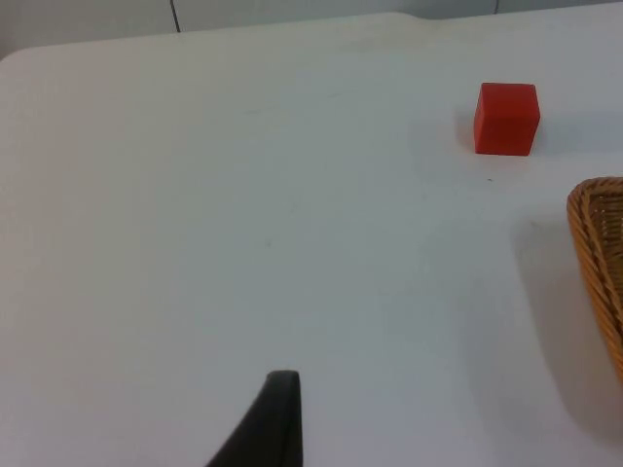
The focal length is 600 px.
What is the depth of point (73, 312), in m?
0.477
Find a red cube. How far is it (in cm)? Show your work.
Pixel: (507, 117)
Opposite edges: (506, 154), (508, 84)
Span in pixels = sqrt((508 - 506)^2 + (154 - 84)^2) = 70 px
True span ≈ 6.5 cm
Distance from the camera = focal length * true span / span in pixels = 600 * 6.5 / 70 = 55.7 cm
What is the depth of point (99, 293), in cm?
48.9
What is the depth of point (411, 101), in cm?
63.5
